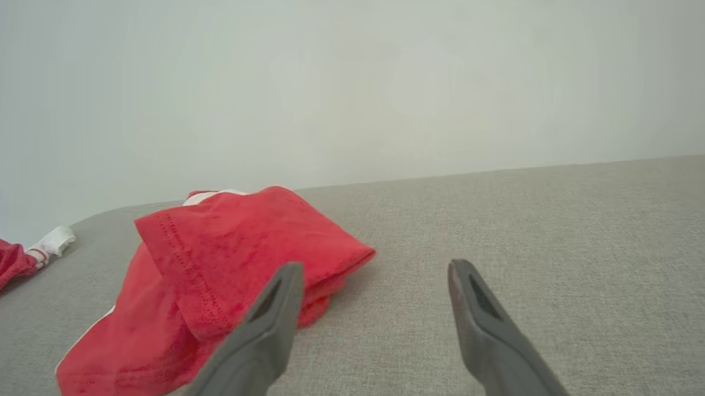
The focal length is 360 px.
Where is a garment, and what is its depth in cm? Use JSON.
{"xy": [210, 279], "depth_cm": 21.2}
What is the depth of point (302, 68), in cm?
57.2
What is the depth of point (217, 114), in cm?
63.8
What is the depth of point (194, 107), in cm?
63.9
